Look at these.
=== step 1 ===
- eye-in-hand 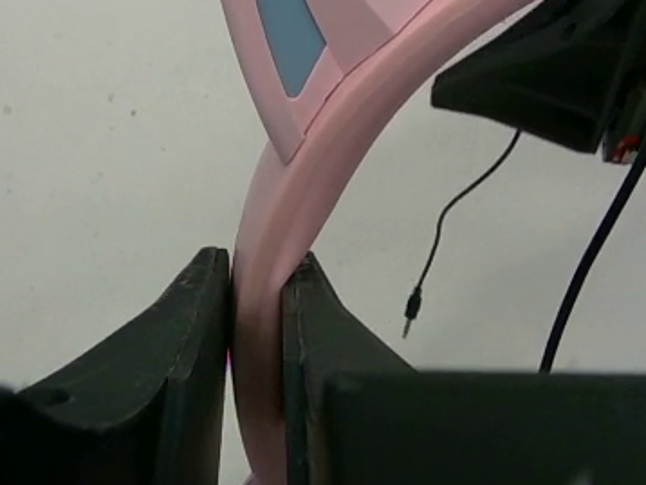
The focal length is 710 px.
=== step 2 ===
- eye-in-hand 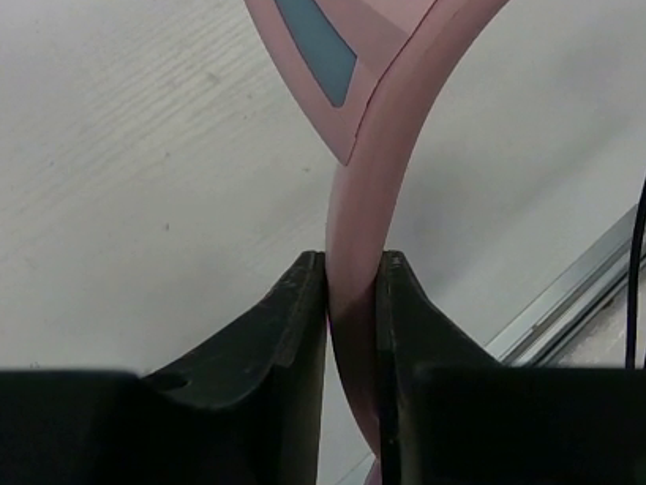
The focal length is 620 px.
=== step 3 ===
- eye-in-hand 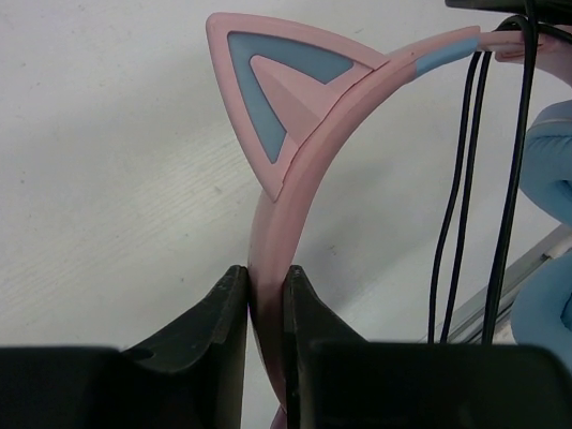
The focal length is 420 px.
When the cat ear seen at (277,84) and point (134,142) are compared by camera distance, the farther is point (134,142).
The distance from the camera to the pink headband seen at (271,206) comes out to 4.9 inches.
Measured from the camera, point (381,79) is 4.7 inches away.
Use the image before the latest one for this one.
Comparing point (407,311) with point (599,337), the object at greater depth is point (599,337).
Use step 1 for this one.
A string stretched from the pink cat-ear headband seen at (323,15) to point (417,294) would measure 19.7 inches.
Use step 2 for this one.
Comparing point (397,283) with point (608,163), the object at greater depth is point (608,163).
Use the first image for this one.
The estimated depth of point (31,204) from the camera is 22.0 inches.
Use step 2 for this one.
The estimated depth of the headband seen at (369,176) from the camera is 4.7 inches.
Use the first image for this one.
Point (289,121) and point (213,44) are 23.7 inches apart.
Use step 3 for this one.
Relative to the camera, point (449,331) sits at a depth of 15.1 inches.
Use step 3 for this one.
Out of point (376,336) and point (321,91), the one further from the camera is point (376,336).
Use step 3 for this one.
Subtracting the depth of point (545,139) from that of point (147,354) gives -4.0 inches.
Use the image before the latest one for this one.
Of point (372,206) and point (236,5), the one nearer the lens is point (372,206).
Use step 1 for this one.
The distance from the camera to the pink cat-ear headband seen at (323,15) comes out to 4.2 inches.
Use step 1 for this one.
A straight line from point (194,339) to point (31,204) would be 20.2 inches long.
